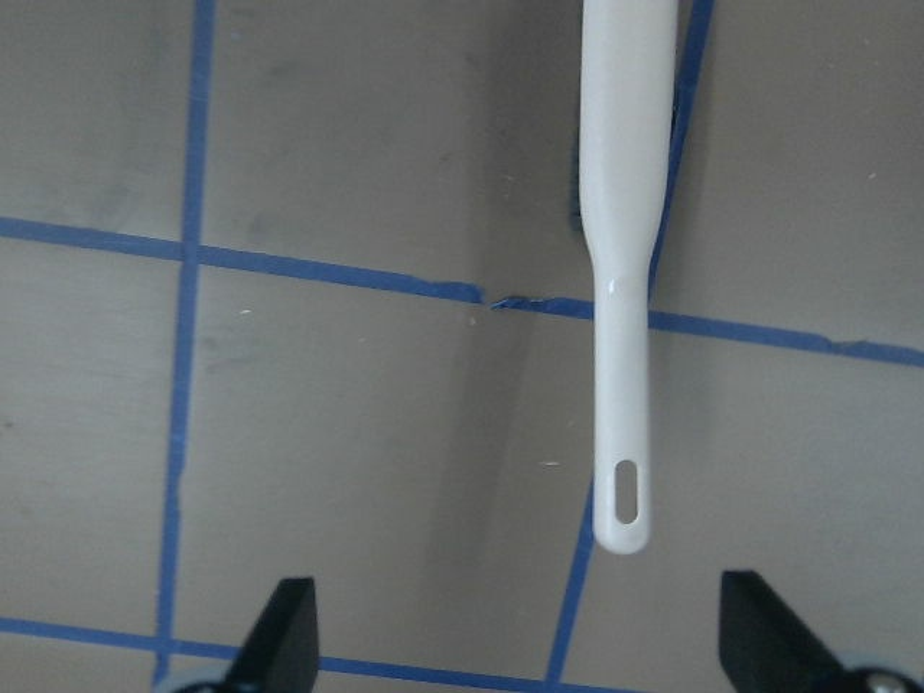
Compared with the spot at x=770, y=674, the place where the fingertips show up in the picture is higher.
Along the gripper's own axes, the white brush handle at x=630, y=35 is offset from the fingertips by 2.2 inches to the right, 6.9 inches up and 5.2 inches forward.
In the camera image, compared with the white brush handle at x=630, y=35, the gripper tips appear lower.
